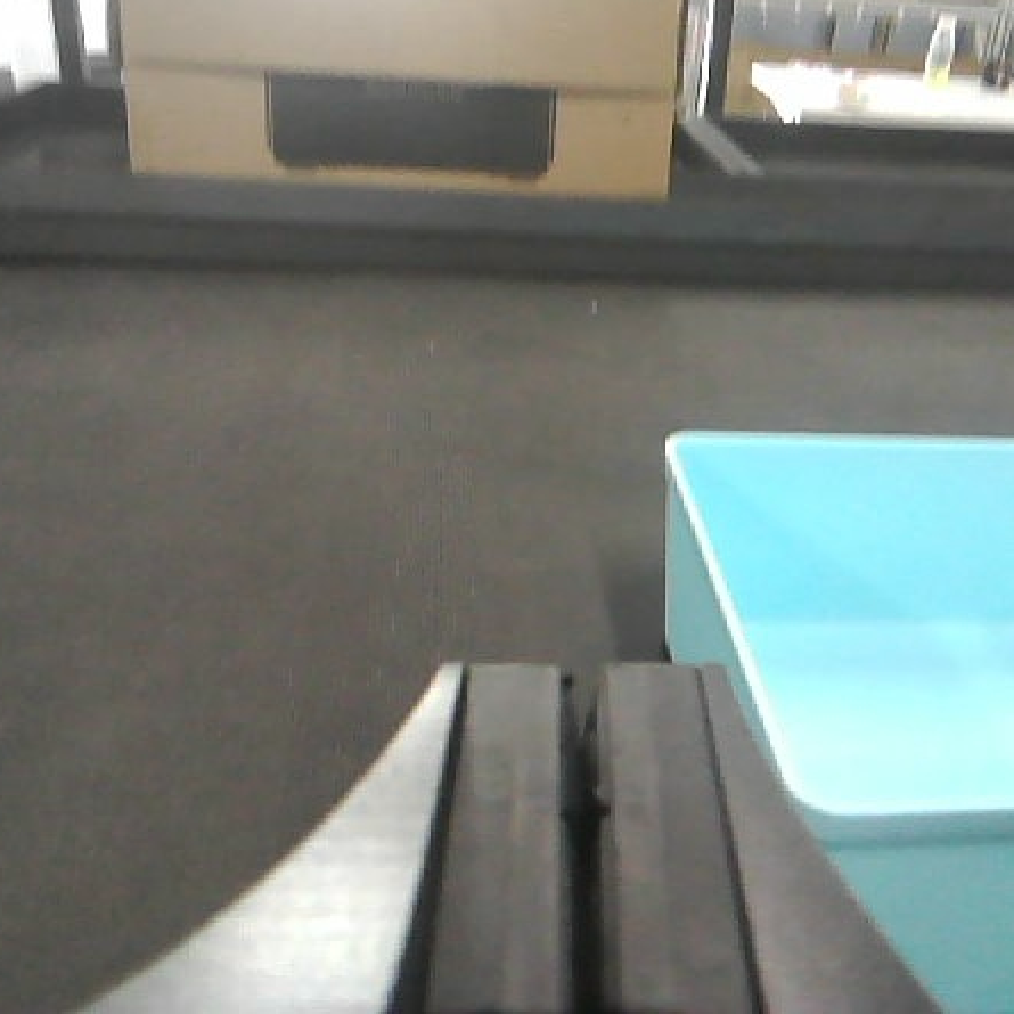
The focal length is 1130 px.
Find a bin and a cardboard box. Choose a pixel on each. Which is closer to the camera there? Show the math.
Bin: pixel (999, 652), depth ≈ 54.6 cm
Cardboard box: pixel (397, 51), depth ≈ 89.6 cm
Depths: 54.6 < 89.6
Answer: bin
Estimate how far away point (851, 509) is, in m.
0.541
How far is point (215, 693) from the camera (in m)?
0.472
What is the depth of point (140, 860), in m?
0.393
